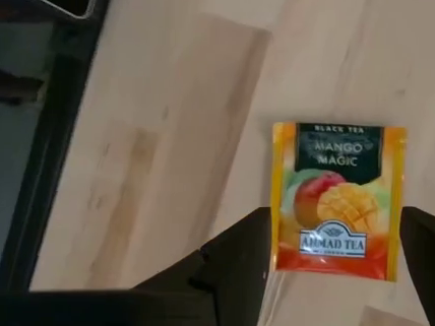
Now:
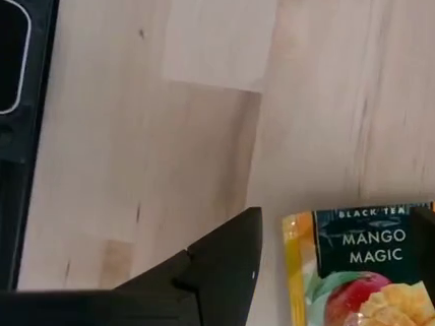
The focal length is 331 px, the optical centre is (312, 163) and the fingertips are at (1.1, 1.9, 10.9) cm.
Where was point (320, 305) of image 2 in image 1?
[292, 191]
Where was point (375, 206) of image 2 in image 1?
[343, 125]
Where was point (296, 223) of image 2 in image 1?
[283, 130]
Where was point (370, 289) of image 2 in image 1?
[329, 184]
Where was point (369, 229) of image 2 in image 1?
[336, 140]
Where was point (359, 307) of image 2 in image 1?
[319, 195]
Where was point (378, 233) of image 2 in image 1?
[342, 144]
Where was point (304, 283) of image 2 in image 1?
[283, 175]
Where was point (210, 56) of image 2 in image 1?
[237, 0]
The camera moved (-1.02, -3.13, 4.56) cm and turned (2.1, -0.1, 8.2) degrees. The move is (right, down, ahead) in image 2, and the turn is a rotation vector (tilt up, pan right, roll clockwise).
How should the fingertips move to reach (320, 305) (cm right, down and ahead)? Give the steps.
Match in image 1: (292, 191)
Lens distortion: small
Without the rotation = (292, 191) rotated by (-2.1, 0.1, -8.2) degrees = (298, 206)
Parallax in y = 206 - 305 = -99 px
Pixels from centre = 206 - 163 = 43 px
Depth = (focal length * move down - pixels from centre * move ahead) / parallax = (331 * (-3.13) - 43 * 4.56) / (-99) = (-1036.03 - 196.08) / (-99) = -1232.11 / (-99) = 12.4 cm
Right of the camera = (x - centre x) * depth / focal length = (320 - 312) * 12.4 / 331 = 0.3 cm
Down from the camera = (y - centre y) * depth / focal length = (305 - 163) * 12.4 / 331 = 5.3 cm
Offset = (right, down, depth) - fingertips = (0.3, 5.3, 12.4) - (1.1, 1.9, 10.9) = (-0.8, 3.4, 1.5) cm
Would closing now pinch that exact spot? no
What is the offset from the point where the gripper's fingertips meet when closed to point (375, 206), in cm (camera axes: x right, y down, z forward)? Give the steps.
Match in image 1: (343, 125)
Lens distortion: small
Without the rotation = (343, 125) rotated by (-2.1, 0.1, -8.2) degrees = (339, 133)
Parallax in y = 133 - 206 = -73 px
Pixels from centre = 133 - 163 = -30 px
Depth = (focal length * move down - pixels from centre * move ahead) / parallax = (331 * (-3.13) - (-30) * 4.56) / (-73) = (-1036.03 - (-136.8)) / (-73) = -899.23 / (-73) = 12.3 cm
Right of the camera = (x - centre x) * depth / focal length = (375 - 312) * 12.3 / 331 = 2.3 cm
Down from the camera = (y - centre y) * depth / focal length = (206 - 163) * 12.3 / 331 = 1.6 cm
Offset = (right, down, depth) - fingertips = (2.3, 1.6, 12.3) - (1.1, 1.9, 10.9) = (1.2, -0.3, 1.4) cm
Would closing now pinch that exact spot? maybe
